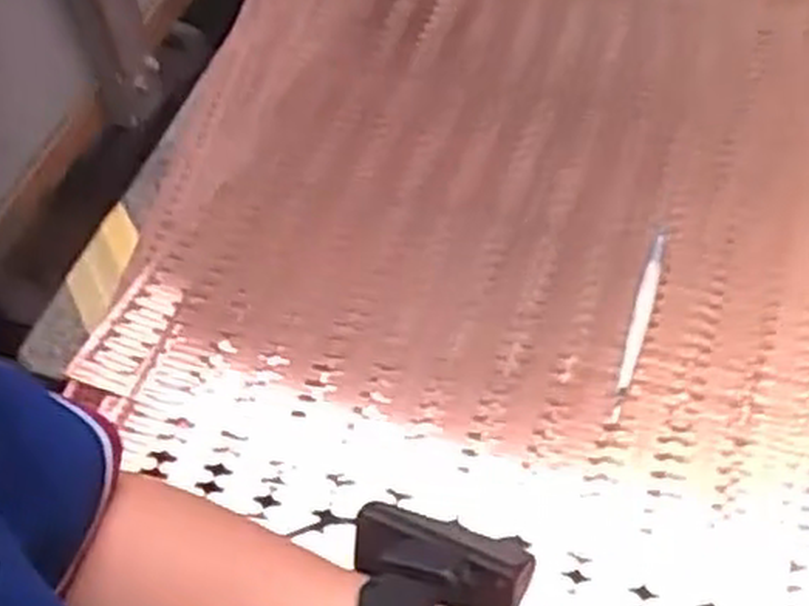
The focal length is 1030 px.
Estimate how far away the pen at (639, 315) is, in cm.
59.0
